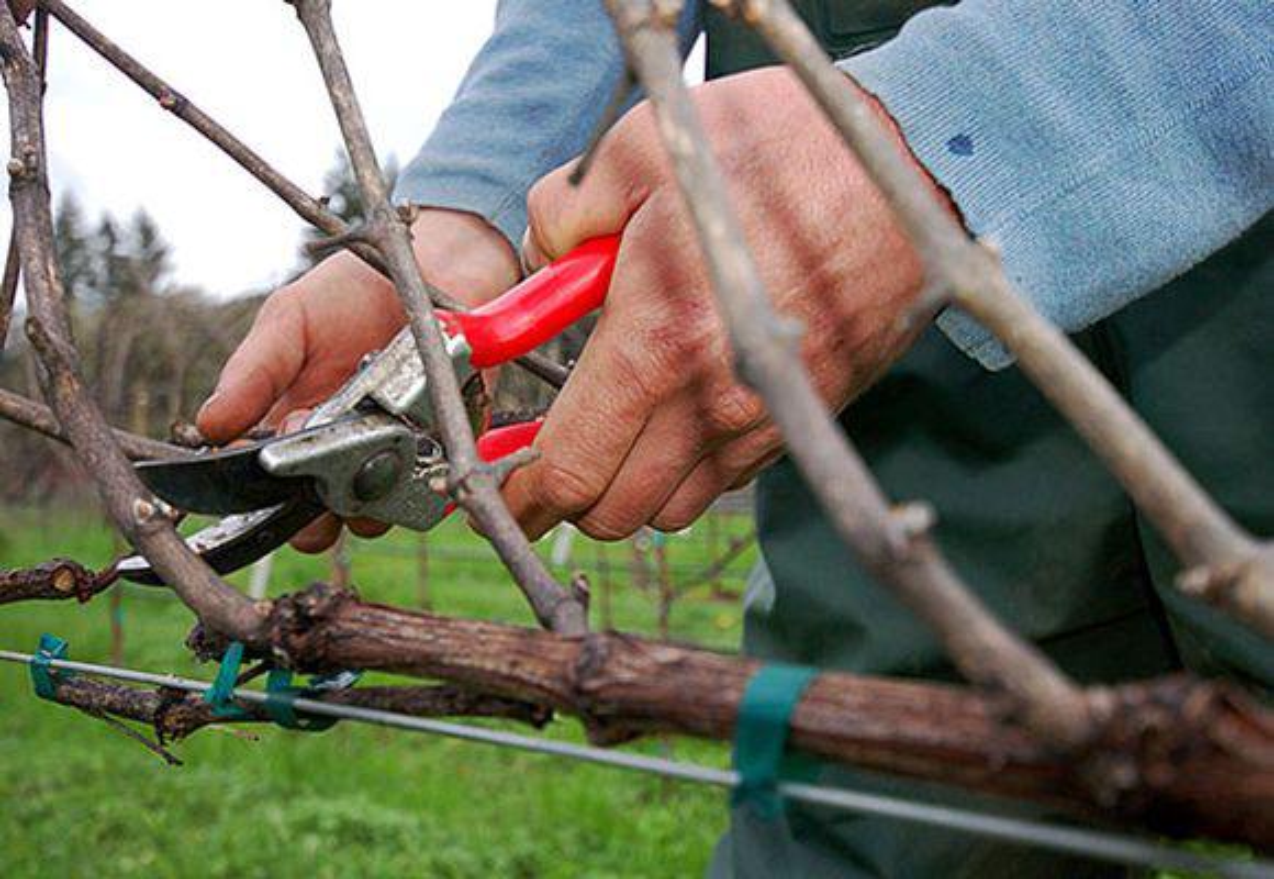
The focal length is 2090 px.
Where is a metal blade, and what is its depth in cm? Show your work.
Position in the image: (236, 539)
Endpoints: (121, 576), (321, 510)
Size in the image = √((321 − 121)² + (576 − 510)²) = 211 px
Real size ≈ 5.6 cm
Distance = focal length × real size ÷ size in the image = 2090 × 5.6 ÷ 211 = 55.5 cm
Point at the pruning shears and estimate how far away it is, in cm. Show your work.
Position in the image: (376, 429)
Endpoints: (130, 579), (618, 249)
Size in the image = √((618 − 130)² + (579 − 249)²) = 589 px
Real size ≈ 15.4 cm
Distance = focal length × real size ÷ size in the image = 2090 × 15.4 ÷ 589 = 54.6 cm
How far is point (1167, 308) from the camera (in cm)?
58.0
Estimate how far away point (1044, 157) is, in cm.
49.1
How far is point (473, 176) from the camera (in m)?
0.690
